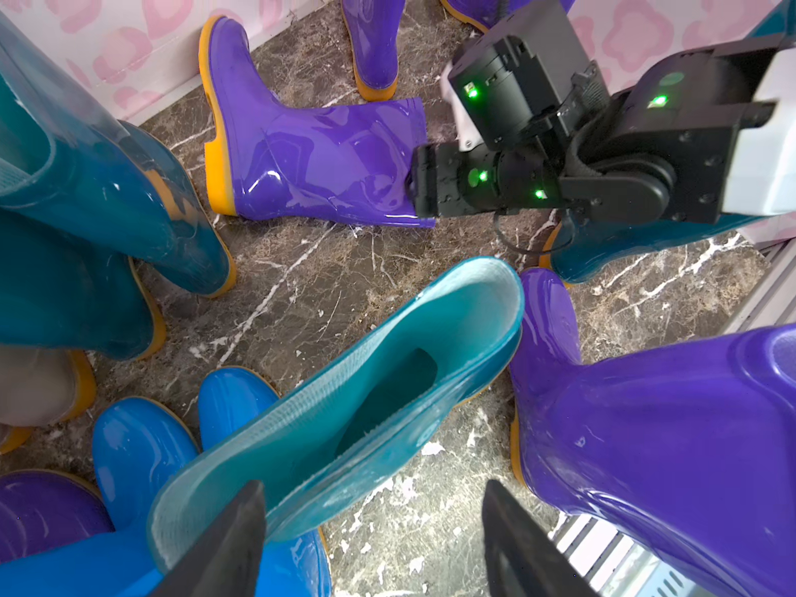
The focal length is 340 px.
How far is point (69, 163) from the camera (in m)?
0.165
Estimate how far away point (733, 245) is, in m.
0.475
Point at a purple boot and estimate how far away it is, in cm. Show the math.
Position in the image: (318, 158)
Edges: (214, 118), (426, 127)
Size in the image = sqrt((426 - 214)^2 + (127 - 118)^2) = 212 px
Real size ≈ 25.7 cm
Distance = focal length * real size / size in the image = 340 * 25.7 / 212 = 41.2 cm
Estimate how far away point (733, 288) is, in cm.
46.0
